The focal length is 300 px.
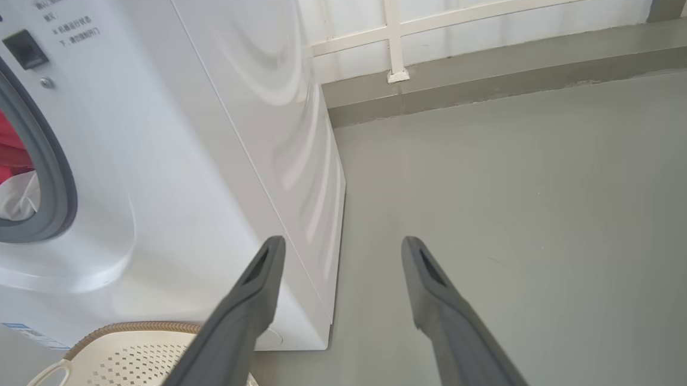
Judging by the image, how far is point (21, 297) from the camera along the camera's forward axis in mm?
381

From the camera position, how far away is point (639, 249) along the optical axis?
1.560 feet

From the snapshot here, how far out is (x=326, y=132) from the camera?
0.63 metres

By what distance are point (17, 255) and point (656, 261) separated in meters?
0.93

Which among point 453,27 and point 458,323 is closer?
point 458,323

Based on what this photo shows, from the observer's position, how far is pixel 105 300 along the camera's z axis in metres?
0.36

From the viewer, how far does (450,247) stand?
0.56 m

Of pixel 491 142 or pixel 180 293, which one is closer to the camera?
pixel 180 293

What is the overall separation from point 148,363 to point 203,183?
0.42 metres

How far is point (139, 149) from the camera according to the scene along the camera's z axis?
214mm

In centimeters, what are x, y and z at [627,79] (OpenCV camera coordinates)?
(84.4, -34.0, 89.8)

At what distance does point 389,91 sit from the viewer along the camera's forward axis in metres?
1.04

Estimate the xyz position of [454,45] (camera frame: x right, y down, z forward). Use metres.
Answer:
(0.412, -0.546, 1.157)

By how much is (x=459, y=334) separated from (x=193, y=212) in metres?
0.24

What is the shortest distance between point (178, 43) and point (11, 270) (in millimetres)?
437

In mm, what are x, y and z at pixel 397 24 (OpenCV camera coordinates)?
(171, -540, 999)

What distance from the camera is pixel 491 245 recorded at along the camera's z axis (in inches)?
21.53

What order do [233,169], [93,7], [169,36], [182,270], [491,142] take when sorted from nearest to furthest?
[93,7] < [169,36] < [233,169] < [182,270] < [491,142]

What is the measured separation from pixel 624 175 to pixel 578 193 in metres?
0.11

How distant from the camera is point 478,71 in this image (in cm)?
100.0

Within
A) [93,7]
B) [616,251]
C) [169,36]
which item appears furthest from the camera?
[616,251]

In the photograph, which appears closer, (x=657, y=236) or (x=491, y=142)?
(x=657, y=236)

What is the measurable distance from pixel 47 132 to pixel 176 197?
0.12 meters
